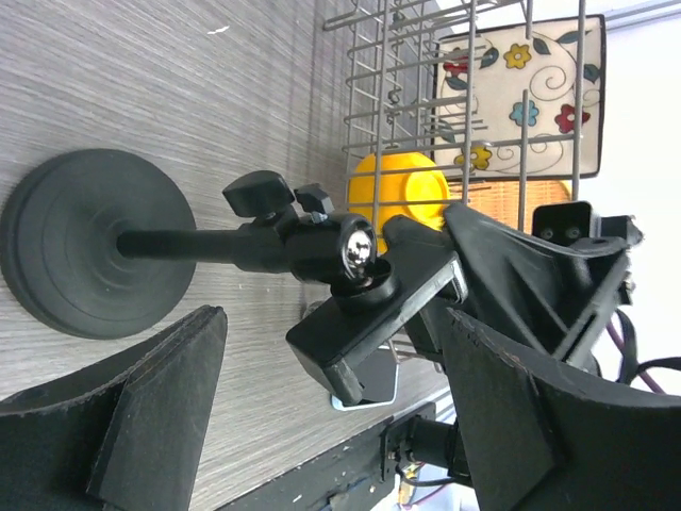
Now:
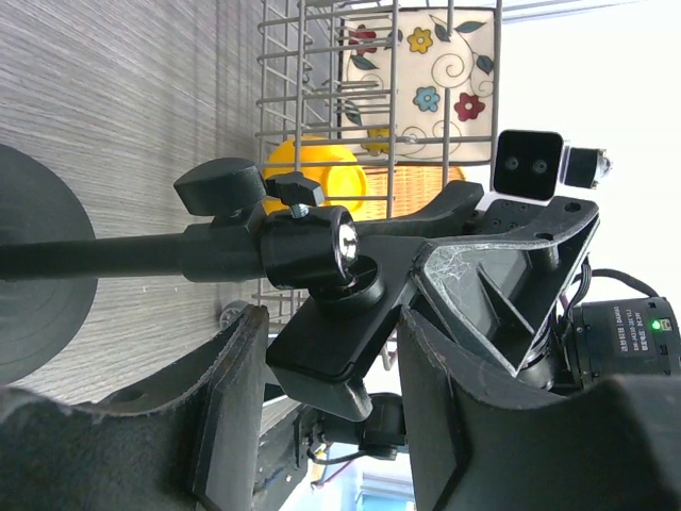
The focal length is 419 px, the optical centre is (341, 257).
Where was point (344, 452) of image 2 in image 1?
[434, 476]
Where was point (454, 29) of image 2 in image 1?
[555, 41]
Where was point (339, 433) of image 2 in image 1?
[428, 454]
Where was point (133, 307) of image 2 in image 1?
[230, 300]
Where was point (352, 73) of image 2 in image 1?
[446, 94]
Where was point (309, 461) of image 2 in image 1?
[396, 477]
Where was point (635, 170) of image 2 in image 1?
out of view
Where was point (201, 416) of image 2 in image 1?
on the gripper
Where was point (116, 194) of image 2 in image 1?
[221, 205]
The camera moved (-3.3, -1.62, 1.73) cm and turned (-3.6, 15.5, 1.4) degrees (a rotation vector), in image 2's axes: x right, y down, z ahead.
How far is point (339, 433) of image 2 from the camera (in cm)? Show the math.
In image 1: (428, 454)
Lens distortion: small
Without the rotation = (428, 454) rotated by (3.6, -15.5, -1.4) degrees = (317, 418)
Parallax in x = 317 − 339 = -22 px
Pixels from centre = 317 − 341 = -24 px
Depth = (focal length × move right − pixels from centre × move ahead) / parallax = (419 × (-3.3) − (-24) × 1.73) / (-22) = (-1382.7 − (-41.52)) / (-22) = -1341.18 / (-22) = 61.0 cm
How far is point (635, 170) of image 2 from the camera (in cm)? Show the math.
In image 1: out of view, so can't triangulate
Depth ≈ 82.1 cm
